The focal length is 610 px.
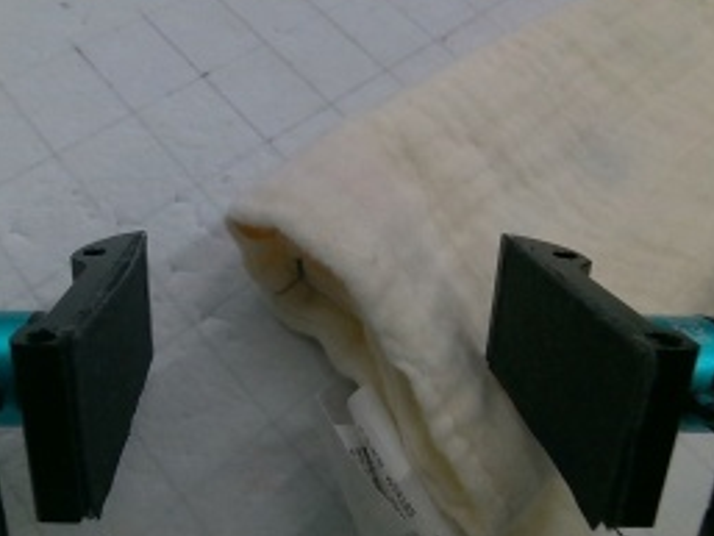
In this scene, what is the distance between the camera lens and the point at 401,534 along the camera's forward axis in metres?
0.10

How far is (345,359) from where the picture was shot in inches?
4.23

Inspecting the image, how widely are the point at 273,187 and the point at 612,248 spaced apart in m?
0.06

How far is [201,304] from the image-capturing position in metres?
0.11

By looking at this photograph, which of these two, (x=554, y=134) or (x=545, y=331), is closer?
(x=545, y=331)

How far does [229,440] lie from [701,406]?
6.9 centimetres

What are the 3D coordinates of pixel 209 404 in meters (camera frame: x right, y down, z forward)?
(-0.027, 0.024, 0.106)

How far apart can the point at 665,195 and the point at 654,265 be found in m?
0.03

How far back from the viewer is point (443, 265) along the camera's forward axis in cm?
10.4

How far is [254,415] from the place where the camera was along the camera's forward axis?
108 mm

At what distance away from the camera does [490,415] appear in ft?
0.29

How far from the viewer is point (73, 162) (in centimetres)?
12.0

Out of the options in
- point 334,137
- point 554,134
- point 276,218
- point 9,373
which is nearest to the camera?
point 9,373

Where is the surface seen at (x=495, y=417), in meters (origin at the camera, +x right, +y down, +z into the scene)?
(0.019, 0.021, 0.089)

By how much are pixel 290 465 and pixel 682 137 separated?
0.360 ft

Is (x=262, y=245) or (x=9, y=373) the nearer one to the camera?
(x=9, y=373)

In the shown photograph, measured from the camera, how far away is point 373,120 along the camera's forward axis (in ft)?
0.39

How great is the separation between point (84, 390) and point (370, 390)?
49 millimetres

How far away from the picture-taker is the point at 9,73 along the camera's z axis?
12.5 cm

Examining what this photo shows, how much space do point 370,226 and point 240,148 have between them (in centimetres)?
4.5

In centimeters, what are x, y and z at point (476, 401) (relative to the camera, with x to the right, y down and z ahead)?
(1.6, 1.9, 8.8)

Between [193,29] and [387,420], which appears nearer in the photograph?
[387,420]

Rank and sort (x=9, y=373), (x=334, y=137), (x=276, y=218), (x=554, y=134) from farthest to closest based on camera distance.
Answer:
(x=554, y=134) → (x=334, y=137) → (x=276, y=218) → (x=9, y=373)
